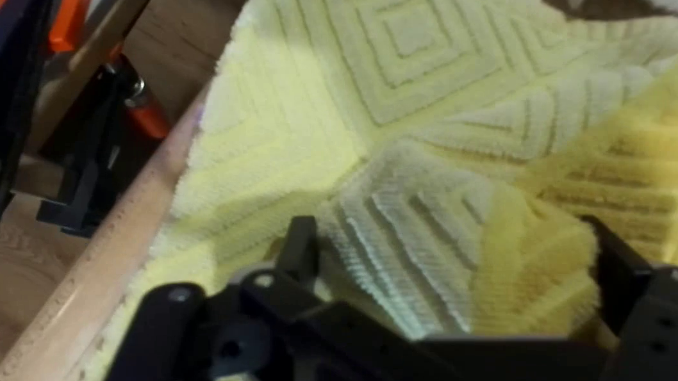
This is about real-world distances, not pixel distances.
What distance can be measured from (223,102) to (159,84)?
0.85 metres

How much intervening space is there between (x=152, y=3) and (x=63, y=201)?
0.85 m

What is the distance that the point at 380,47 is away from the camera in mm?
173

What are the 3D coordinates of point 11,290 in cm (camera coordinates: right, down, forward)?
(-60.1, 18.4, 88.8)

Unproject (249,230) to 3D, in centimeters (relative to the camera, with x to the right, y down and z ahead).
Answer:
(-3.0, 1.4, 15.8)

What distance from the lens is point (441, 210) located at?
0.423ft

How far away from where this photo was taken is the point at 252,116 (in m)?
0.17

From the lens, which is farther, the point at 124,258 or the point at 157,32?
the point at 157,32

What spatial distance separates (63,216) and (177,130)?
0.364ft

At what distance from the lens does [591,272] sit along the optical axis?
0.431ft

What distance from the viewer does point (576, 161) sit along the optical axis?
147mm

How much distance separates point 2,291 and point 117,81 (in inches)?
32.88

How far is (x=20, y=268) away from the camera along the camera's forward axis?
0.89 metres

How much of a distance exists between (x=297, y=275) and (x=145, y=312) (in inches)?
1.39

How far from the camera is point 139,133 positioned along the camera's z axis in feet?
1.06

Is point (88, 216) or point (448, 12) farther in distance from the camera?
point (88, 216)

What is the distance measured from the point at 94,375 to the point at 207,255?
0.175 feet

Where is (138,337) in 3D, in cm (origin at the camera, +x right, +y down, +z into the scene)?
(-3.9, 2.9, 9.3)

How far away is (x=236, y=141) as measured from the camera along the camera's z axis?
166mm

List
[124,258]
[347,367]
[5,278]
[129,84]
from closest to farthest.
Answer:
[347,367] → [124,258] → [129,84] → [5,278]

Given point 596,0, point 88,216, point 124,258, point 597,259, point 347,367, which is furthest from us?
point 88,216

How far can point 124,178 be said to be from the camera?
0.928 ft

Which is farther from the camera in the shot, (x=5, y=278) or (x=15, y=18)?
(x=5, y=278)
